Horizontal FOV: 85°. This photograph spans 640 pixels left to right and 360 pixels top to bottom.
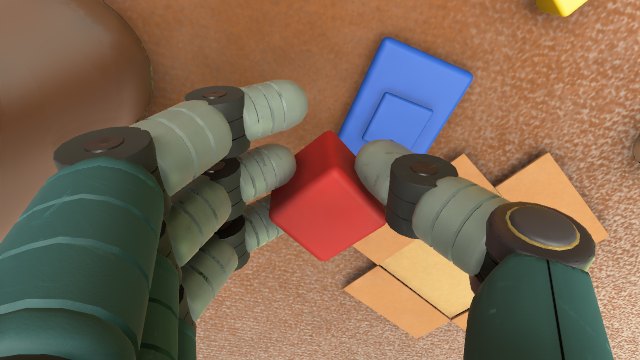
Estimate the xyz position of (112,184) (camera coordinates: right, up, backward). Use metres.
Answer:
(-0.054, -0.001, -0.091)

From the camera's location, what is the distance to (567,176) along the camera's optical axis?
37.3 centimetres

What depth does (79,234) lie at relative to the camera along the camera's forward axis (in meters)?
0.074

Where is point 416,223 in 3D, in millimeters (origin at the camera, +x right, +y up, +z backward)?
(43, -20, -156)

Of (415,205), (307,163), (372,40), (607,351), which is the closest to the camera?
(607,351)

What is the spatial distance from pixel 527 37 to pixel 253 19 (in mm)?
230

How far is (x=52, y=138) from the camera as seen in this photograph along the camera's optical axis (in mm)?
187

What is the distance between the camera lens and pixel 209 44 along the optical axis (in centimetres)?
29.2

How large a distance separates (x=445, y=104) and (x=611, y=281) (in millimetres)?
379

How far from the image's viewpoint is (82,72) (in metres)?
0.216

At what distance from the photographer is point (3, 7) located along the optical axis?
197 mm

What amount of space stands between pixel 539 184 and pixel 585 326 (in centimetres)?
31.7

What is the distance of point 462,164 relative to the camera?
34.9 centimetres

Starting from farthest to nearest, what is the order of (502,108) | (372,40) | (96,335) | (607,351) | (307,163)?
1. (502,108)
2. (372,40)
3. (307,163)
4. (607,351)
5. (96,335)

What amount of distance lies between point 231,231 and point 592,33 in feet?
1.096

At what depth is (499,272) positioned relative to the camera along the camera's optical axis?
0.371 feet

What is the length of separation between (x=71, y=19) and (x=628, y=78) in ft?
1.486

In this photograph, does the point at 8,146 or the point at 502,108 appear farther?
the point at 502,108

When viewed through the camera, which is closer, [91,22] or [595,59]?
[91,22]

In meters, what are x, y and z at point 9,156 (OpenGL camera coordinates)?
(-0.143, 0.011, -0.160)

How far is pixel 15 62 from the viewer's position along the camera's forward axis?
0.579 ft

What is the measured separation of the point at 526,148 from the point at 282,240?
0.282 meters

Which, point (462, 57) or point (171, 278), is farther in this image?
point (462, 57)
